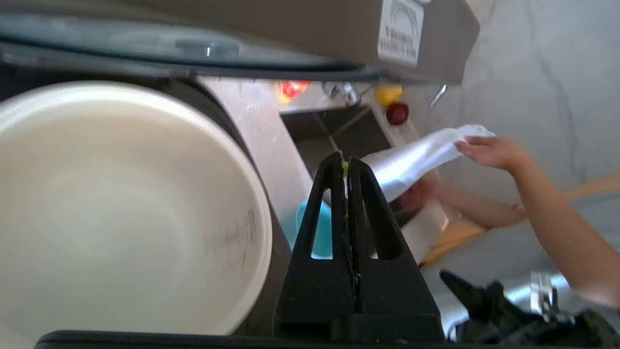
i need the depth for the point at (300, 186)
a: 288.9 centimeters
b: 69.0 centimeters
c: 141.2 centimeters
d: 591.2 centimeters

b

Determine the additional camera distance of the point at (268, 93) over the point at (216, 195).
a: 39.9 centimeters
b: 104.3 centimeters
c: 64.5 centimeters

a

Give me the depth of the point at (221, 140).
a: 80.6 centimeters
b: 51.5 centimeters
c: 21.1 centimeters
d: 33.0 centimeters

d

What's the distance from my viewpoint to the point at (243, 196)?
a: 35.3 centimeters
b: 22.9 centimeters
c: 84.4 centimeters
d: 54.6 centimeters

a

